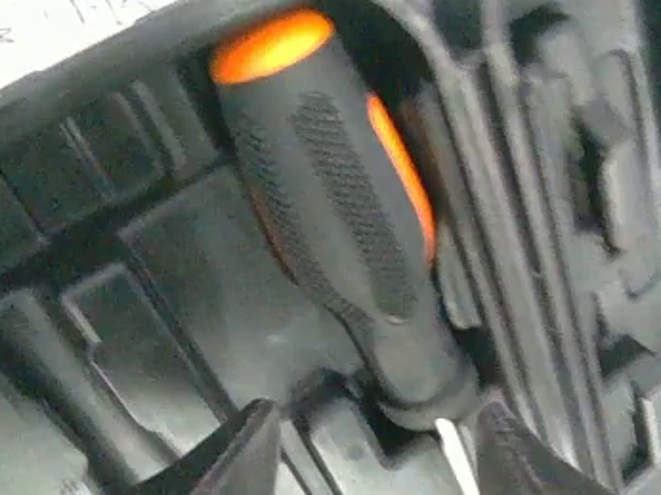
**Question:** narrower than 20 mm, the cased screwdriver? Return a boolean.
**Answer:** false

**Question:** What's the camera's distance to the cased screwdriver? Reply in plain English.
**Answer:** The depth of the cased screwdriver is 145 mm.

